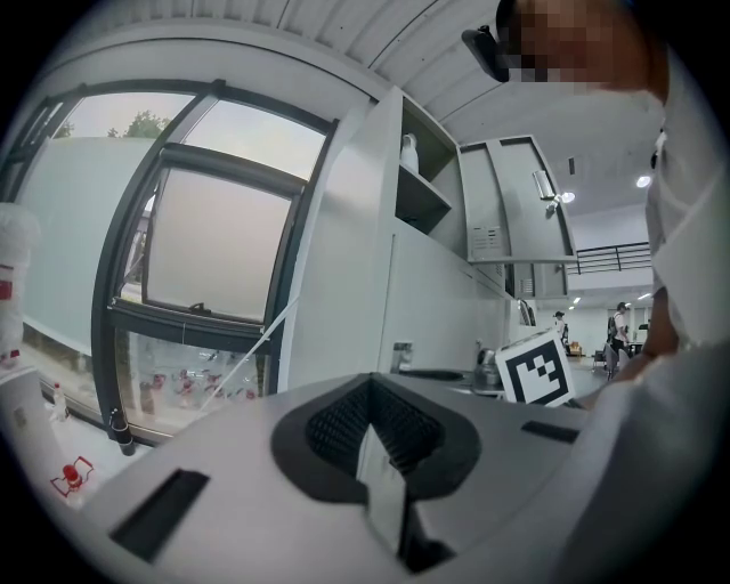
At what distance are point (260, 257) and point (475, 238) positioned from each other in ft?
3.27

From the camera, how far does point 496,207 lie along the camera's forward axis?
353 millimetres

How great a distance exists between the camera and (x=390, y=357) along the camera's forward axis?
221mm

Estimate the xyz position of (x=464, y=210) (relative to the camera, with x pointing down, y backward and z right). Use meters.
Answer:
(-0.215, -0.402, 0.263)

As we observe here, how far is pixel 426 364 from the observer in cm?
26.1

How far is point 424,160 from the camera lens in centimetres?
51.2

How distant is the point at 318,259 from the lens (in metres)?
0.43

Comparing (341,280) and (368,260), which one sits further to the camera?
(341,280)

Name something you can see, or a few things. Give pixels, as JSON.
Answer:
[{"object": "window", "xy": [207, 252]}]

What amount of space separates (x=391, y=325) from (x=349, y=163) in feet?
1.43

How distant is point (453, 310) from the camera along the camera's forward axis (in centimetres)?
31.5

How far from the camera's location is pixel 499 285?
0.50 metres

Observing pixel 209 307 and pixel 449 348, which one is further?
pixel 209 307

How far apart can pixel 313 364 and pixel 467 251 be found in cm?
43.8

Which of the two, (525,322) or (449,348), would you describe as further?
(525,322)

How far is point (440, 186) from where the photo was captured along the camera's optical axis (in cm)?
50.3

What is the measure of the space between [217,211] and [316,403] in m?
1.12

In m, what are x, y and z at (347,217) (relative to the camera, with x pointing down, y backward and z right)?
(-0.143, -0.320, -0.038)
